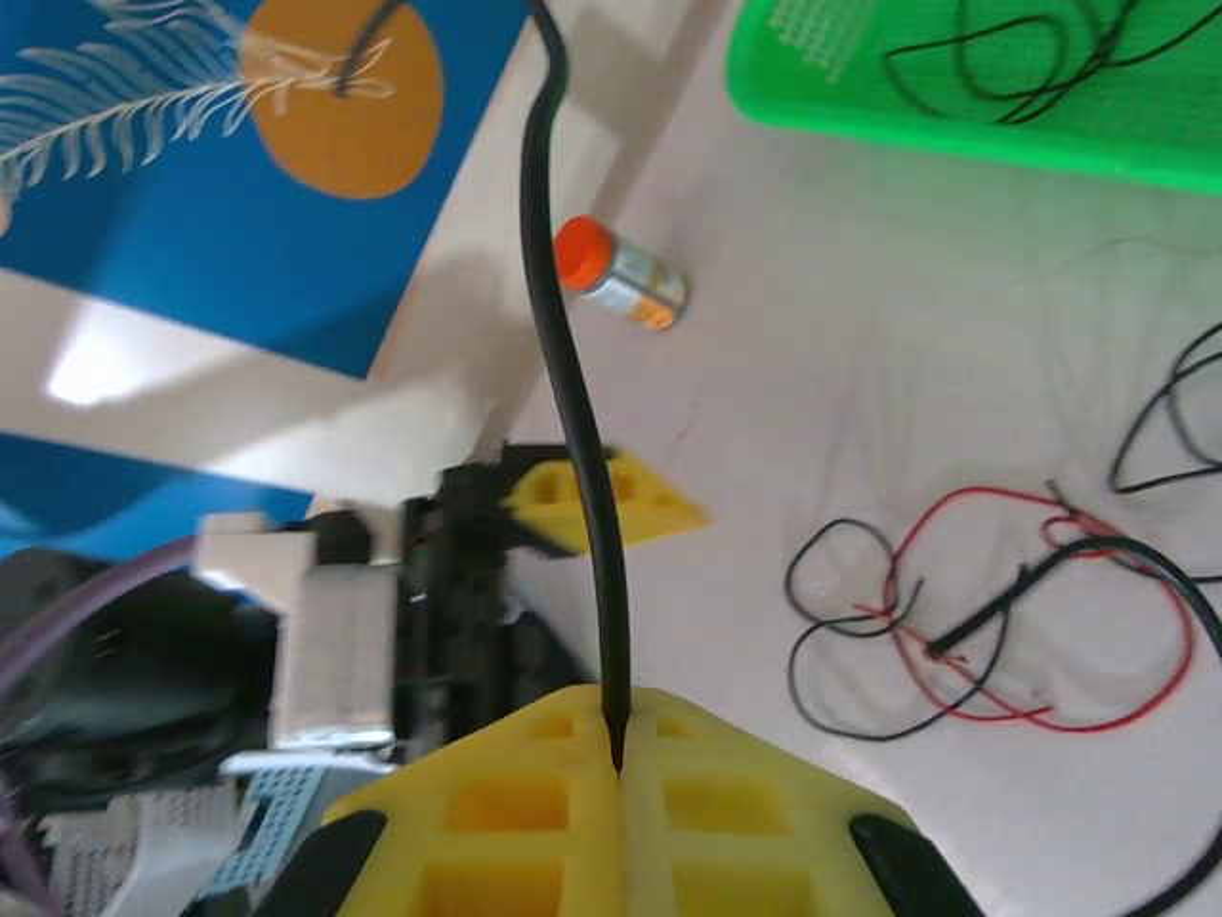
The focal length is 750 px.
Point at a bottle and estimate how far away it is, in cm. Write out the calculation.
Location: (604, 268)
Endpoints: (601, 304), (636, 247)
Apparent size = sqrt((636 - 601)**2 + (304 - 247)**2) = 67 px
Actual size ~ 4.9 cm
Distance from the camera = focal length * actual size / apparent size = 750 * 4.9 / 67 = 54.9 cm
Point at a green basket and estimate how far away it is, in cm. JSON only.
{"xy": [808, 71], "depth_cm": 50.8}
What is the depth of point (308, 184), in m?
0.604
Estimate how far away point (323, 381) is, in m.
0.684
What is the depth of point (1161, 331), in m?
0.361
